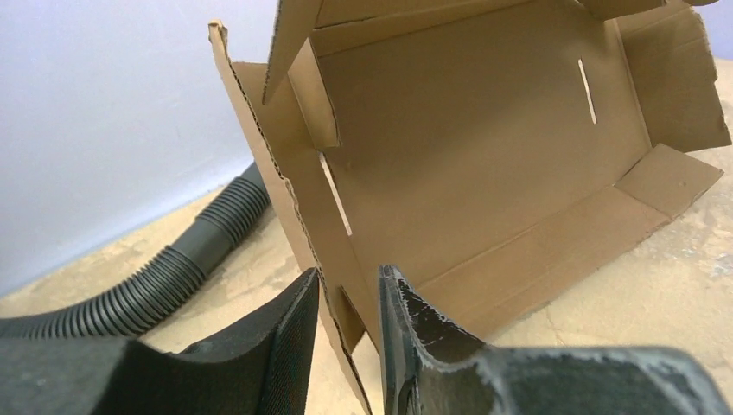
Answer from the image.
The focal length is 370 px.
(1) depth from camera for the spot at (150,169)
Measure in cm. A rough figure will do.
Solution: 45 cm.
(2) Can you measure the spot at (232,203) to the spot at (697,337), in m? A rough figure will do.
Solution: 0.38 m.
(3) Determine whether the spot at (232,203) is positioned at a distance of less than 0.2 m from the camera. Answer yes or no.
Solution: No.
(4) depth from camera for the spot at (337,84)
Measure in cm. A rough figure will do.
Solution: 23 cm.
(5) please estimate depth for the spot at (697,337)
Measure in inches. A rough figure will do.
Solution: 9 in.
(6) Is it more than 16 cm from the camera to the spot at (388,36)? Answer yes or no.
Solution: Yes.
